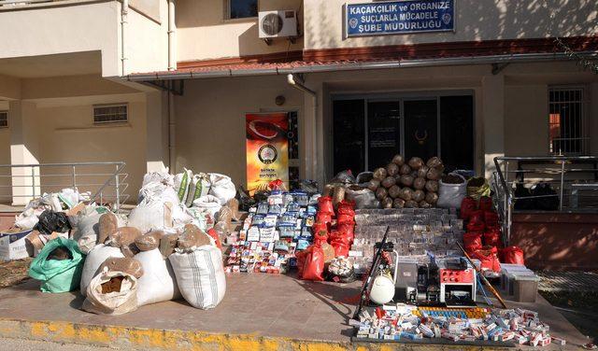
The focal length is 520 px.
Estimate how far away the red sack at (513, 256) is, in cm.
741.6
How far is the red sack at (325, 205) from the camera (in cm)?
914.8
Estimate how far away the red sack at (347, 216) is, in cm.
878.9
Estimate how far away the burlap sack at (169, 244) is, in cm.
661.7
